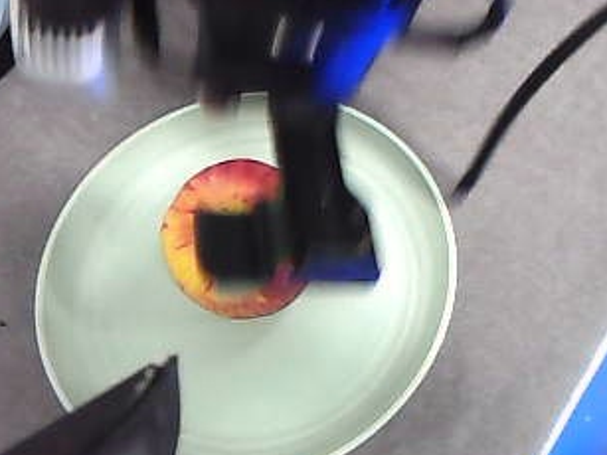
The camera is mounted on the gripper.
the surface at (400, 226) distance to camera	44.3cm.
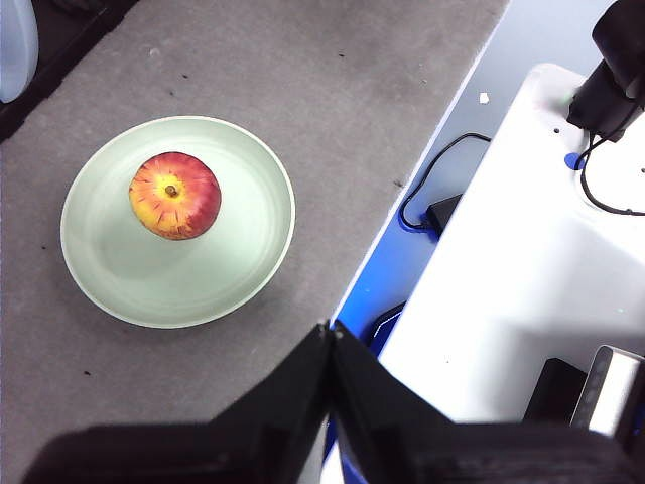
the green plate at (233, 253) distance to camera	40.9cm.
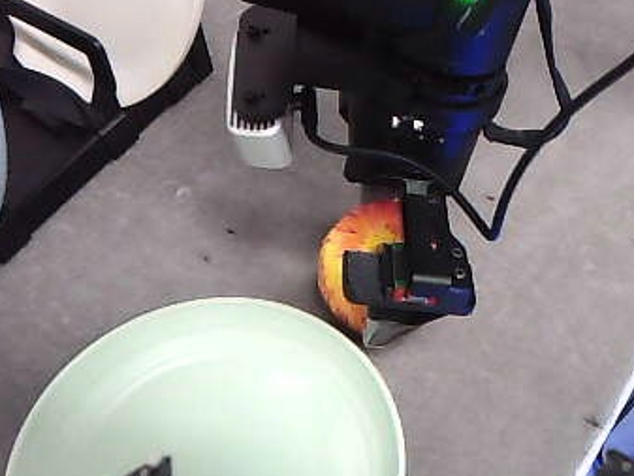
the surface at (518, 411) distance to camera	45.4cm.
